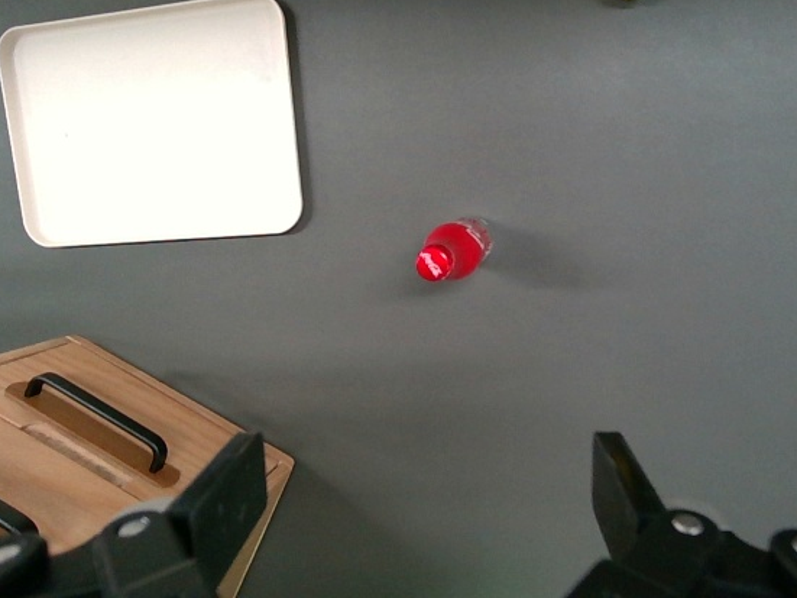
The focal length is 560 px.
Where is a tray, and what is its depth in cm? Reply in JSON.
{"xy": [149, 120], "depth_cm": 65.6}
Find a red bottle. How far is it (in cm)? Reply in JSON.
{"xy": [452, 252], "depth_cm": 44.4}
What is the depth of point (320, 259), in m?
0.645
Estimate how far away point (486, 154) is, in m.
0.597
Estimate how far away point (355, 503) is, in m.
0.680
